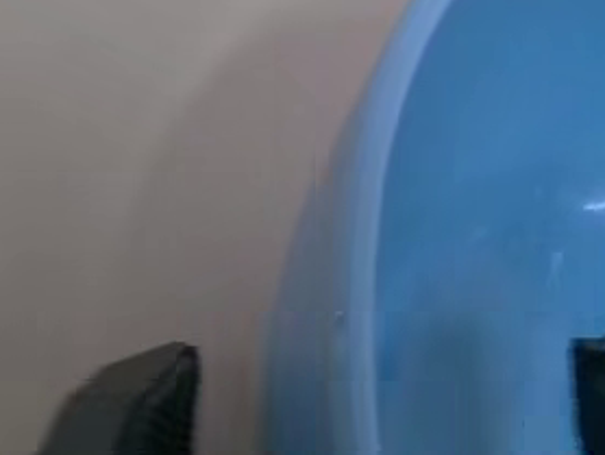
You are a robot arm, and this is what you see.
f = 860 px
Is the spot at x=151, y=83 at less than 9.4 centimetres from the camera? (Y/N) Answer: N
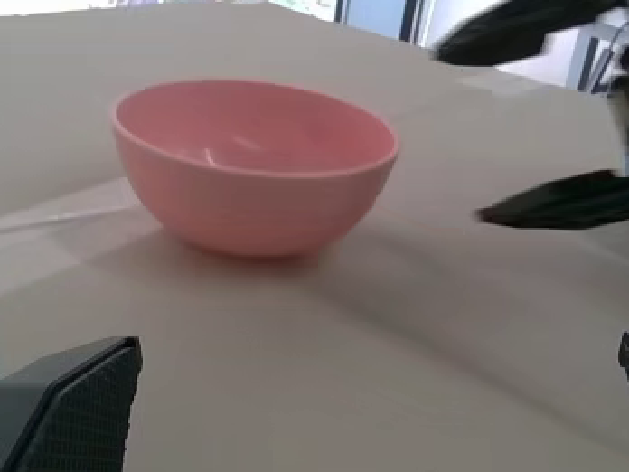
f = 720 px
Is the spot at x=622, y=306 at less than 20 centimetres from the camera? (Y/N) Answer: N
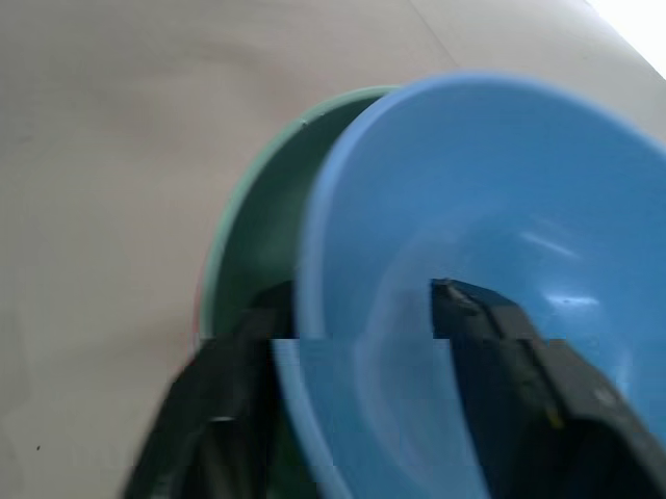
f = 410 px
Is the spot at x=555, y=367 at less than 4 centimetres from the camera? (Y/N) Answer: N
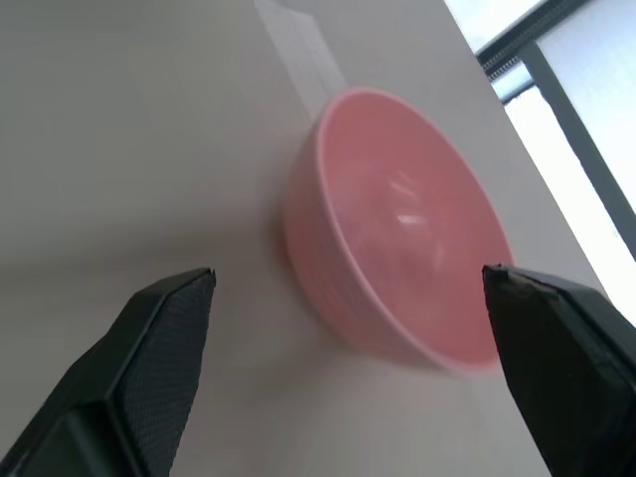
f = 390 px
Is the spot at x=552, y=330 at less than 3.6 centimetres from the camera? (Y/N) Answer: N
